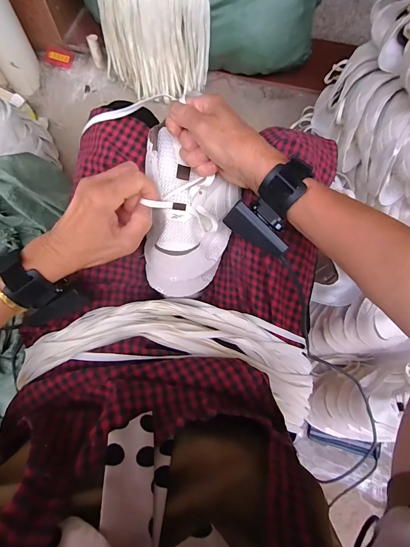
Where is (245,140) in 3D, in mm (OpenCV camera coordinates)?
(38, -124, 284)

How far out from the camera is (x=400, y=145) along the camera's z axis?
0.59m

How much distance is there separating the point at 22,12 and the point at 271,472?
47.70 inches

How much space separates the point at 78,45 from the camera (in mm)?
922

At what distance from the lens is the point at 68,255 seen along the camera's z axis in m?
0.31

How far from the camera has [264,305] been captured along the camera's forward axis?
364mm

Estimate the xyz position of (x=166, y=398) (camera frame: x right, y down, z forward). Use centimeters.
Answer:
(-3.5, 11.3, 27.6)

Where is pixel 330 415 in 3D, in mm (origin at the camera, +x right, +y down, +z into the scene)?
(263, 297, 641)

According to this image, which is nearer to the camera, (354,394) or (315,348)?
(354,394)

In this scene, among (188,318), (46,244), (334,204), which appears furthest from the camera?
(188,318)

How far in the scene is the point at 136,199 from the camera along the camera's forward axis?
333 mm

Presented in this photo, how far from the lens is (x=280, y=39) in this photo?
738mm

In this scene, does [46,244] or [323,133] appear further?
[323,133]

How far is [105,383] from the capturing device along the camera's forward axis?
29.2 centimetres

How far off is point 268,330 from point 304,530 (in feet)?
0.64

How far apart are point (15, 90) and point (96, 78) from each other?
9.91 inches

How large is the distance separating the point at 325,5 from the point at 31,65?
3.055ft

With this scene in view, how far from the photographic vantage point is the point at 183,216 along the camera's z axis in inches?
13.96

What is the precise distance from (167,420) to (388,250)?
0.22 m

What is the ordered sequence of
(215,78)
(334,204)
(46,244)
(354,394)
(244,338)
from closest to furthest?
(334,204) < (46,244) < (244,338) < (354,394) < (215,78)

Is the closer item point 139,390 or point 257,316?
point 139,390

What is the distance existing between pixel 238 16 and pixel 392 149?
1.573 ft

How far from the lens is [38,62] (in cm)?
93.0
